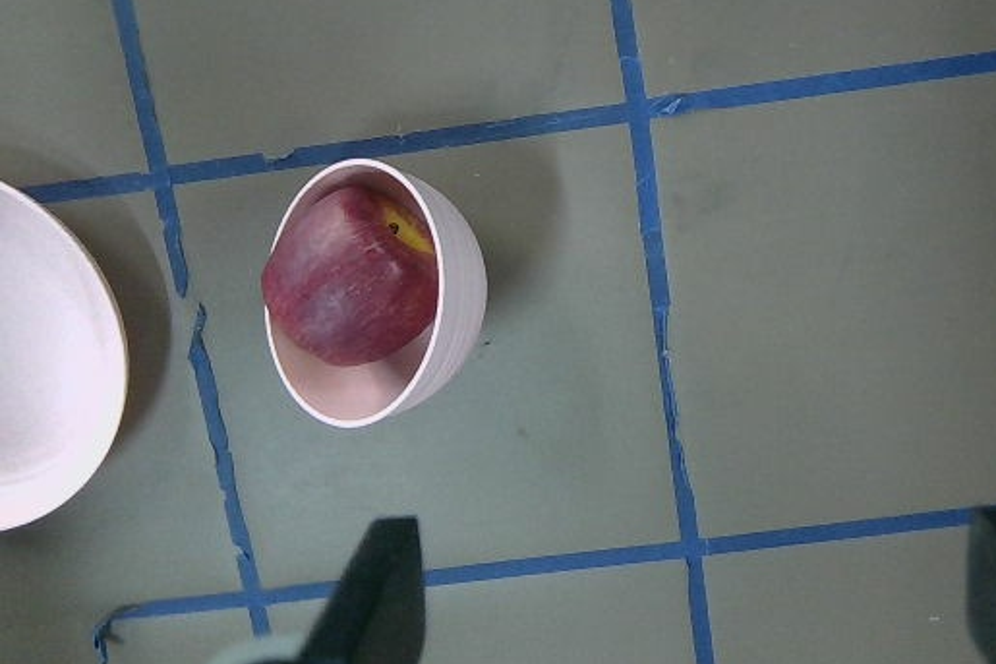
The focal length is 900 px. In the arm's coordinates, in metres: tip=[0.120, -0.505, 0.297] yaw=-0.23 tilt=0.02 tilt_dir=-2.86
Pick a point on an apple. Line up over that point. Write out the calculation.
Apple: pixel (351, 275)
Spot straight below the gripper: (660, 258)
Gap right in the picture: about -0.135 m
Gap up in the picture: about 0.007 m
Picture right, in the arm's axes = (cos(yaw), sin(yaw)) = (cos(-0.23), sin(-0.23)) = (0.974, -0.228)
Picture up, in the arm's axes = (-sin(yaw), cos(yaw)) = (0.228, 0.974)
Move = gap right * picture right + gap up * picture up = -0.135 * (0.974, -0.228) + 0.007 * (0.228, 0.974) = (-0.130, 0.038) m
New position = tip + move = (0.120, -0.505) + (-0.130, 0.038) = (-0.010, -0.467) m
Distance to move = sqrt((-0.130)^2 + 0.038^2) = 0.135 m
Lined up to begin with (within 0.02 m)? 0.135 >= 0.02, so no
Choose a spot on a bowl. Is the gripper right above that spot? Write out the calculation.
Bowl: pixel (345, 395)
Spot straight below the gripper: (660, 258)
Gap right in the picture: about -0.148 m
Gap up in the picture: about -0.053 m
Picture right, in the arm's axes = (cos(yaw), sin(yaw)) = (cos(-0.23), sin(-0.23)) = (0.974, -0.228)
Picture up, in the arm's axes = (-sin(yaw), cos(yaw)) = (0.228, 0.974)
Move = gap right * picture right + gap up * picture up = -0.148 * (0.974, -0.228) + (-0.053) * (0.228, 0.974) = (-0.156, -0.018) m
New position = tip + move = (0.120, -0.505) + (-0.156, -0.018) = (-0.036, -0.523) m
Distance to move = sqrt((-0.156)^2 + (-0.018)^2) = 0.157 m
Lined up (within 0.02 m)? 0.157 >= 0.02, so no
